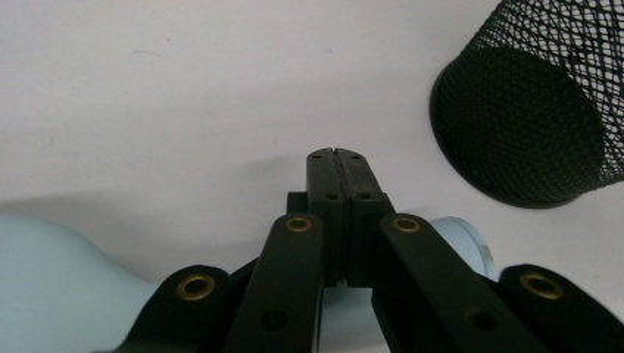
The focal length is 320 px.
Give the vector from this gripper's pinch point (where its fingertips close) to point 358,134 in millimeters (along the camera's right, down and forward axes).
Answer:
(11, -20, 29)

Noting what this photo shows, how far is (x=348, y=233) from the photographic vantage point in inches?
3.17

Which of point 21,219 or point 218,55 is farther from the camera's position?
point 218,55

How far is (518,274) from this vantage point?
0.197ft

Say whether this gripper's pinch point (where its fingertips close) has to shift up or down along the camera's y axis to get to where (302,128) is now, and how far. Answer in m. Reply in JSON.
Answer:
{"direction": "up", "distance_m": 0.023}

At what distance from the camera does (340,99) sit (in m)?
0.146

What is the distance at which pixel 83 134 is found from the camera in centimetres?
12.5

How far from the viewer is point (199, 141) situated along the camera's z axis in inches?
5.12

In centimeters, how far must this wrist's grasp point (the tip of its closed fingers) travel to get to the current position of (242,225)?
4.1

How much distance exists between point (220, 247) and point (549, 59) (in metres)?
0.121

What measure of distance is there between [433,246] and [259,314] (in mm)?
37

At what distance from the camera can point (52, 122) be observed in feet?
0.410

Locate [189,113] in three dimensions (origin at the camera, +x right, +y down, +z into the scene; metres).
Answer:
(-0.052, -0.026, 0.134)

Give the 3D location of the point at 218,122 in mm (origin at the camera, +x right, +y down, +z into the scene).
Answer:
(-39, -23, 134)

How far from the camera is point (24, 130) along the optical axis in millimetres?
123

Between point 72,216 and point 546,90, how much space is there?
0.162 metres

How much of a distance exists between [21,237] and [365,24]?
171 mm

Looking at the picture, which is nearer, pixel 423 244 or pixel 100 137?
pixel 423 244

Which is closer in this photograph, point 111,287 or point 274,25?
point 111,287

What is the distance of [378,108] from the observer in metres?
0.147

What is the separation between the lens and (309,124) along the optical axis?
0.139m

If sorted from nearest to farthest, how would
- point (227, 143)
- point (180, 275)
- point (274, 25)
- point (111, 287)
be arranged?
1. point (180, 275)
2. point (111, 287)
3. point (227, 143)
4. point (274, 25)

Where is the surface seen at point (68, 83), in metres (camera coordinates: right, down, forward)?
(-0.101, -0.039, 0.132)

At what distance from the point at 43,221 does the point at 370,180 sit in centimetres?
11.5

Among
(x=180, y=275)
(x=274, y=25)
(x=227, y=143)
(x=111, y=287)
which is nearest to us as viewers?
(x=180, y=275)

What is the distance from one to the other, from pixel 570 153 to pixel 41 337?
17.9cm

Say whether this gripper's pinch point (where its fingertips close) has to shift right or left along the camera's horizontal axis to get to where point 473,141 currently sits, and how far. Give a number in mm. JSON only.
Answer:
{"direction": "right", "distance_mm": 55}
